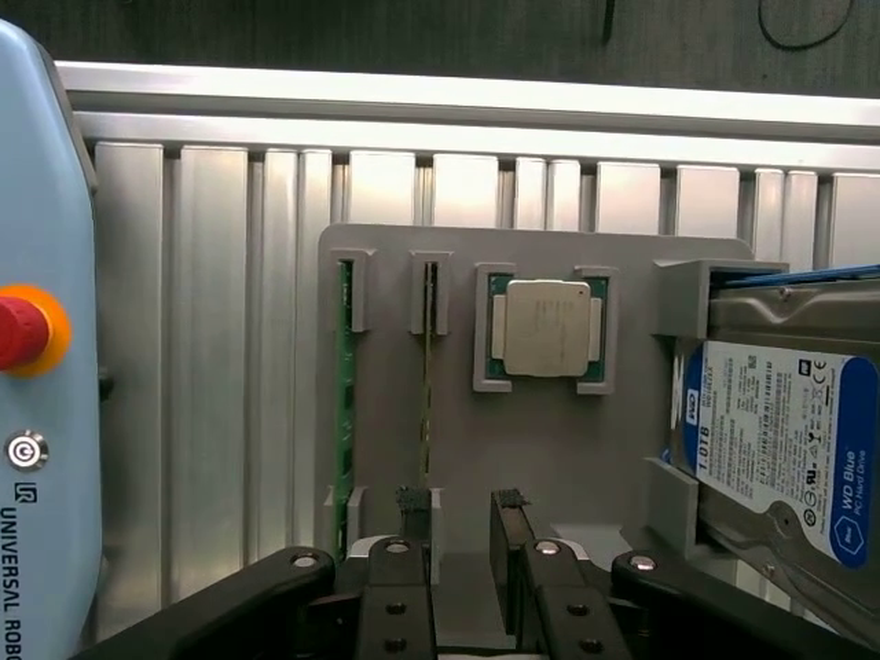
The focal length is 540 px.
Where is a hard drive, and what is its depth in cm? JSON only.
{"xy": [774, 409], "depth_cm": 18.2}
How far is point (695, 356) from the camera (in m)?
0.234
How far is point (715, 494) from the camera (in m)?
0.215
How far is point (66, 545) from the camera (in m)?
0.224
